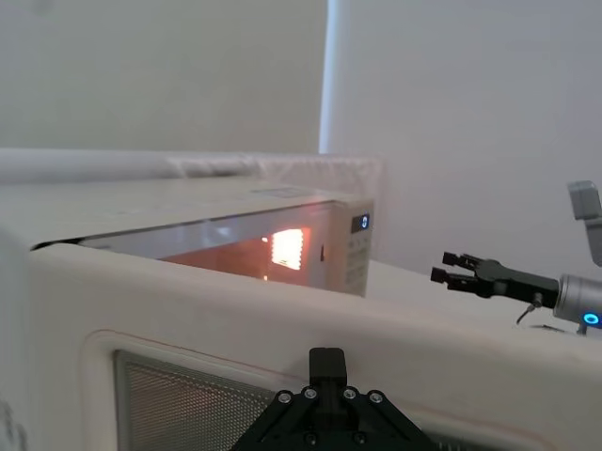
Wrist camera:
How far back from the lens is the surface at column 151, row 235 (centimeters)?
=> 28.3
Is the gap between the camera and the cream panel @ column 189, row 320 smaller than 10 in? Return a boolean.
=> True
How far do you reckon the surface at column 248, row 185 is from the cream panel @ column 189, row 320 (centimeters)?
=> 40.4
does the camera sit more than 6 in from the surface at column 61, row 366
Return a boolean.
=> True
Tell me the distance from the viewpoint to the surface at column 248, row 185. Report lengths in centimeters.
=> 58.4
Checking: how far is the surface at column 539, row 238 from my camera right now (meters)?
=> 0.988
